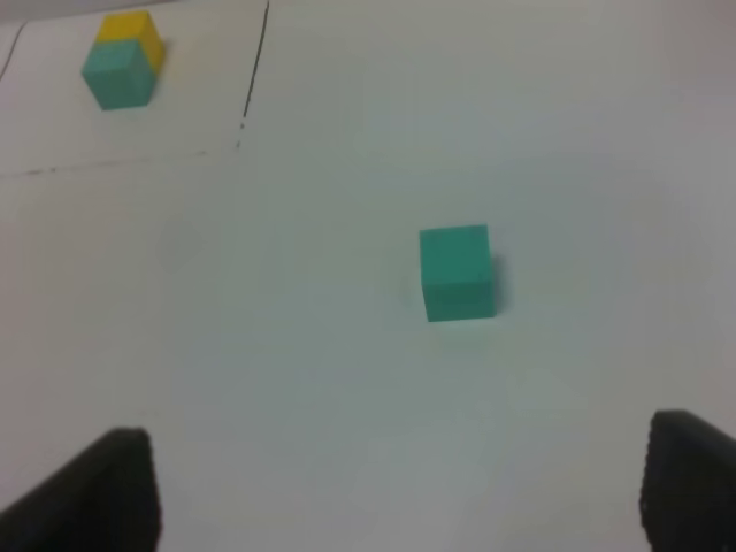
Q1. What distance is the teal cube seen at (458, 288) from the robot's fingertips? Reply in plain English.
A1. I'd put it at 27.7 cm.

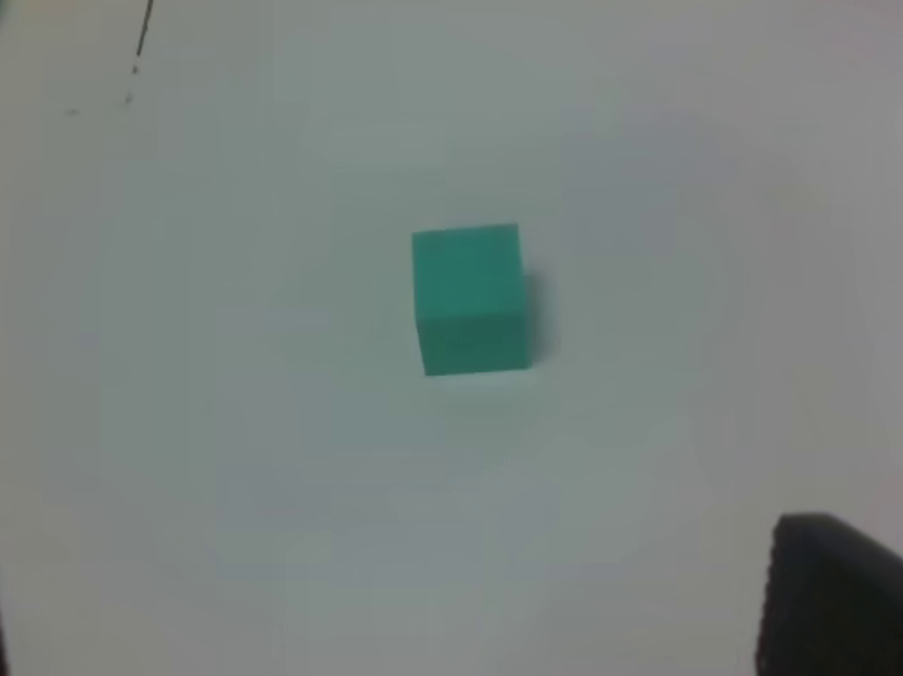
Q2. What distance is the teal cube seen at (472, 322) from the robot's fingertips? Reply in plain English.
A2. I'd put it at 27.7 cm.

